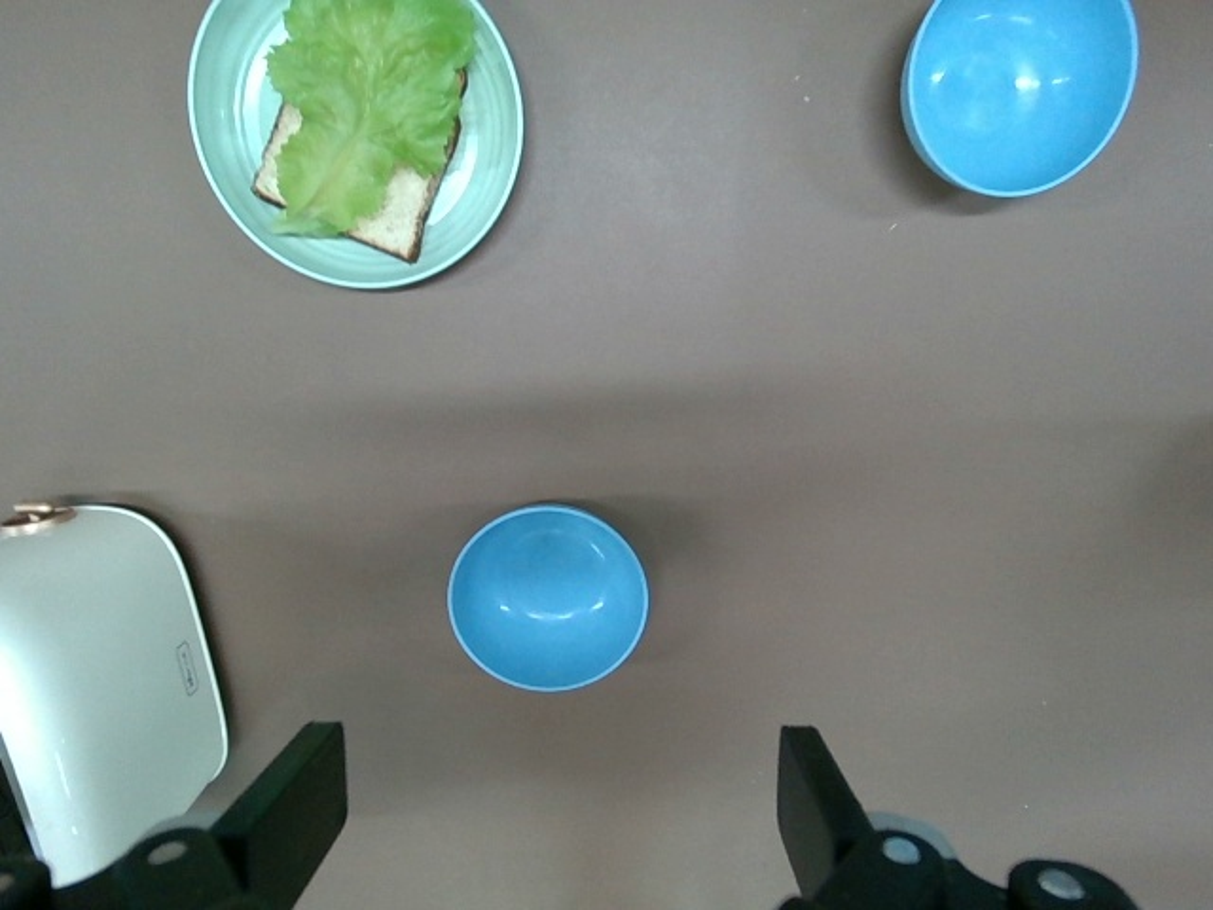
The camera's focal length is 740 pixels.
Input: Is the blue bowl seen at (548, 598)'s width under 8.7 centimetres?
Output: nope
